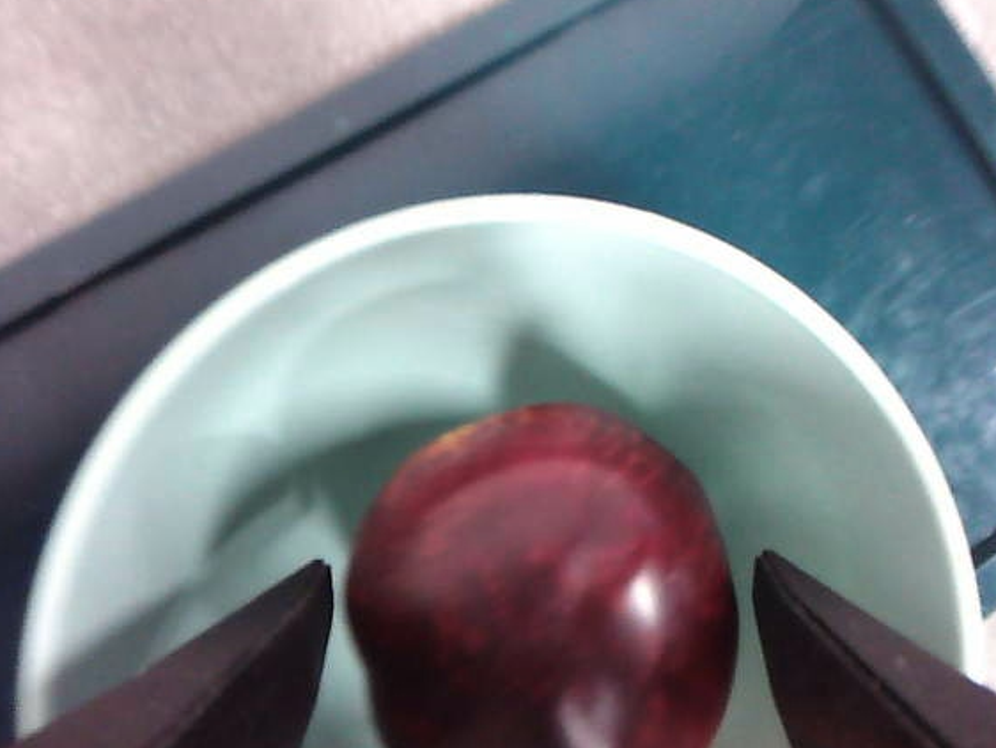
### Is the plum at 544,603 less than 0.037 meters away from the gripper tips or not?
Yes

